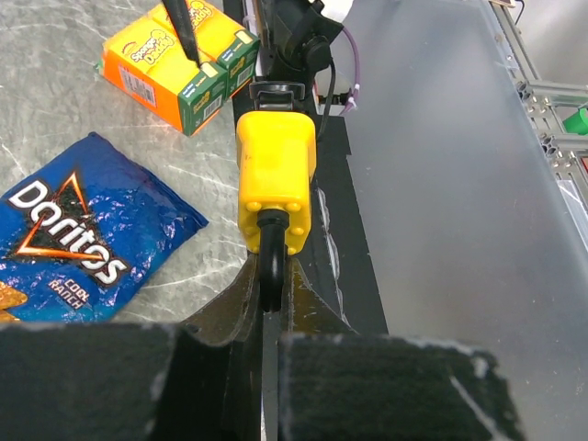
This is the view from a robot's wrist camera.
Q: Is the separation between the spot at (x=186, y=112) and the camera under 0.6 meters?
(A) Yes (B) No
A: A
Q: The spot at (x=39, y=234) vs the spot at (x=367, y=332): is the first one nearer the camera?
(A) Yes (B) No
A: A
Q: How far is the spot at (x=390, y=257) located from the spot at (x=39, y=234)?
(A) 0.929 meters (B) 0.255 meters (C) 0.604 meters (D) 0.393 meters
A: D
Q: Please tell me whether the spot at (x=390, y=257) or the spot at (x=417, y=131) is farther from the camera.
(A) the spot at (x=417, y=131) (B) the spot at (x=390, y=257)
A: A
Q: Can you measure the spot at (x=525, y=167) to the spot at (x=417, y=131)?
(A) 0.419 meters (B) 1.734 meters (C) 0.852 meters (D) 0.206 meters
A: D
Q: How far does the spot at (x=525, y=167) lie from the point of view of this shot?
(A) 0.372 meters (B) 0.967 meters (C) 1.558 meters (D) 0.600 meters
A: D
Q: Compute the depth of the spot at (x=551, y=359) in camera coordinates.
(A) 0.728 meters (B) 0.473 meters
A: B
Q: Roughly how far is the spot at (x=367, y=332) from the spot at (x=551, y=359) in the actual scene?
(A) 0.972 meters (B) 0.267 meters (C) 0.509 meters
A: B
